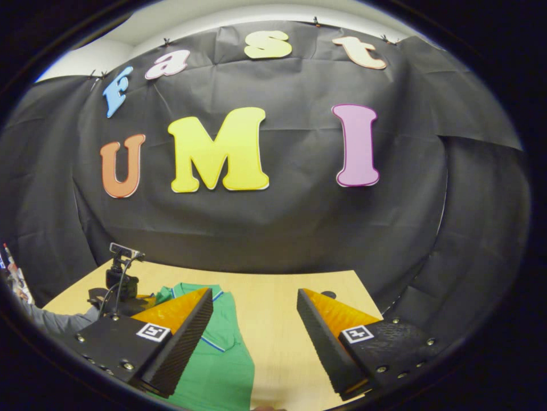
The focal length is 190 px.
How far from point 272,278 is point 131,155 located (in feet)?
2.706

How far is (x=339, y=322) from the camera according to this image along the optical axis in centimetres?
8.7

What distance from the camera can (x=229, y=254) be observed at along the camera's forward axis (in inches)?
25.58

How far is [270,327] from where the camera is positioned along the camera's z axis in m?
0.390

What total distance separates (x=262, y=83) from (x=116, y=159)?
2.440 ft

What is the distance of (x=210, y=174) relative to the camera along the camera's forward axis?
1.953 ft

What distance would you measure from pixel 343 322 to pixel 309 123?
0.617 m

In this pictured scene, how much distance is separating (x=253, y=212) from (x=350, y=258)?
0.421 metres

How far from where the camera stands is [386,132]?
20.64 inches

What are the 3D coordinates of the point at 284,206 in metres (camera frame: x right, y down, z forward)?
(0.035, 0.005, 0.601)

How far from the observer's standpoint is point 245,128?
568mm

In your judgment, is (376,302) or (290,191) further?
(376,302)

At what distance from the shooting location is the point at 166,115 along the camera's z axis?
0.567m

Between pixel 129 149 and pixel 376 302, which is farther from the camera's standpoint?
pixel 376 302

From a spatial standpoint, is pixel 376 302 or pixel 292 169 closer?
pixel 292 169

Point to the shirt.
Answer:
(221, 365)

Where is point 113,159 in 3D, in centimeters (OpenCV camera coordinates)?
(-74.1, -25.6, 59.2)

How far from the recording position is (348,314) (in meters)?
0.095
